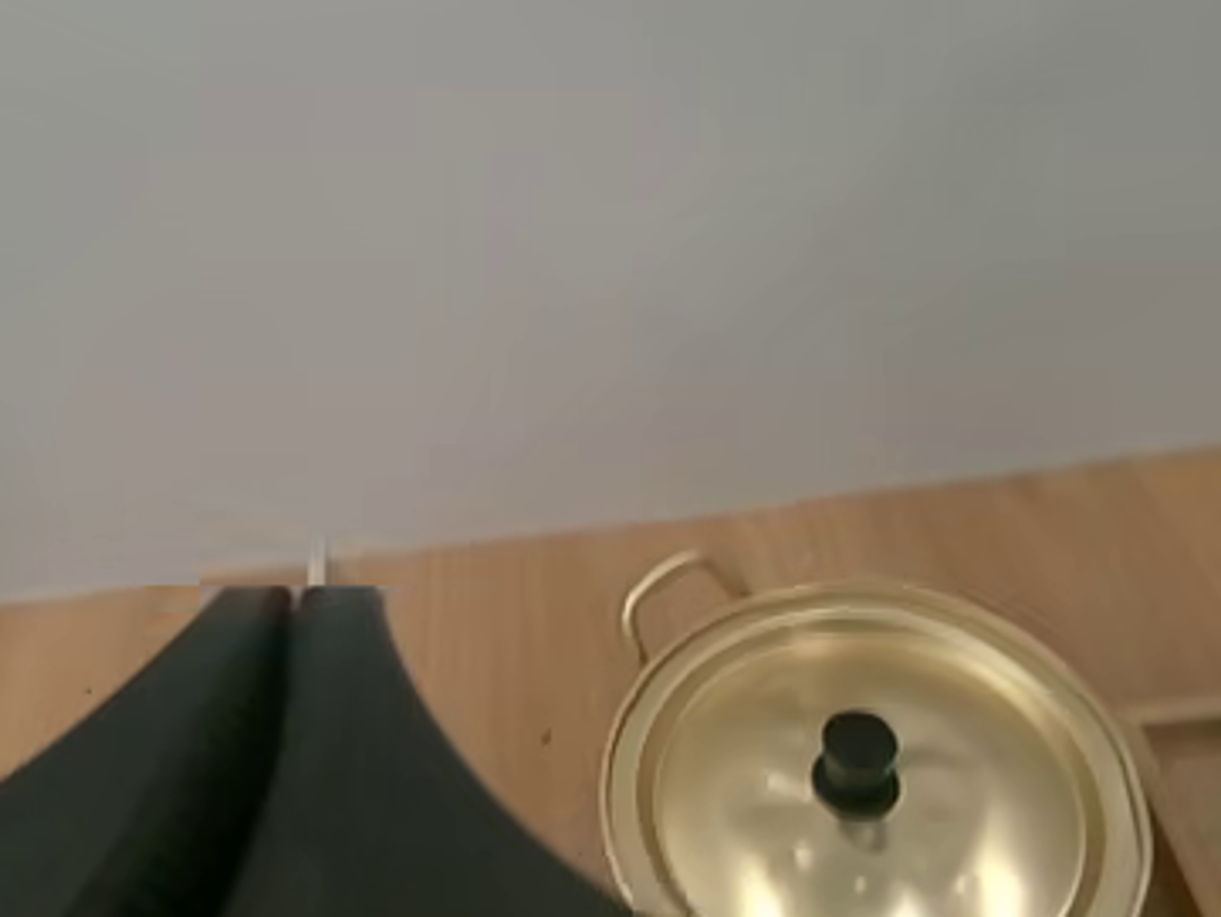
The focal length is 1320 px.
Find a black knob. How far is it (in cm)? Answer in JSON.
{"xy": [857, 773], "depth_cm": 40.4}
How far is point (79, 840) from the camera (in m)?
0.071
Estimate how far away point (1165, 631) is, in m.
0.535
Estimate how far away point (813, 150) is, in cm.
51.0
